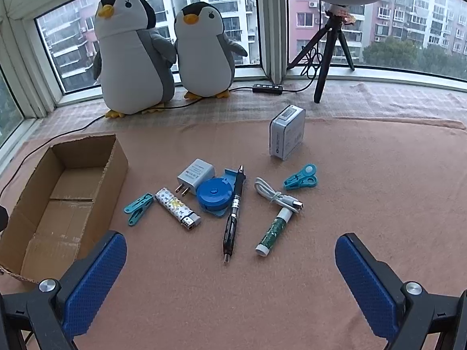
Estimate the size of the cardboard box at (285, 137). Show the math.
Real size ≈ 8.7 cm
Opposite edges: (283, 159), (289, 105)
Size in pixels = √((289 − 283)² + (159 − 105)²) = 54 px
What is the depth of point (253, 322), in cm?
22.6
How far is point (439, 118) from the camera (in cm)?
44.1
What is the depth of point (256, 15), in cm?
52.1
